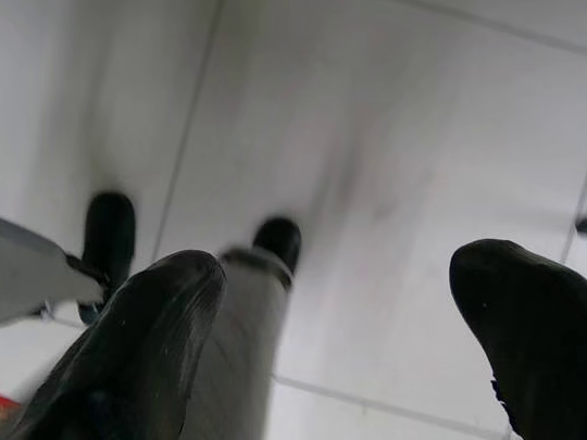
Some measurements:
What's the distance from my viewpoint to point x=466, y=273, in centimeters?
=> around 9.6 centimeters
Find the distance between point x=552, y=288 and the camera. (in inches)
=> around 2.8 inches
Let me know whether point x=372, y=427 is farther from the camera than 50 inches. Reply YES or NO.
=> NO
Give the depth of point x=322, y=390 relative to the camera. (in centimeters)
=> around 62.4 centimeters
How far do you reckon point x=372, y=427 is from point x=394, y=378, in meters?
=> around 0.079 meters
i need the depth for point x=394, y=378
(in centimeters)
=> around 61.9 centimeters
